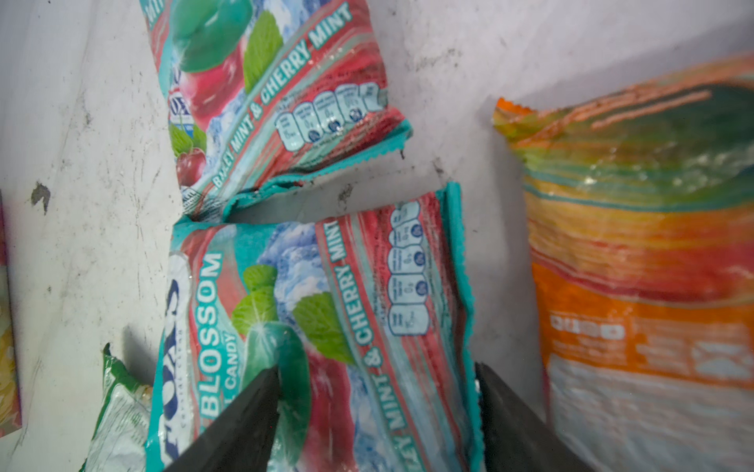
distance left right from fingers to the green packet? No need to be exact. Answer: 6 inches to the left
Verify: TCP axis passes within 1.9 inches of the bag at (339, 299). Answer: Yes
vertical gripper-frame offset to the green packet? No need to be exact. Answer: 3 inches down
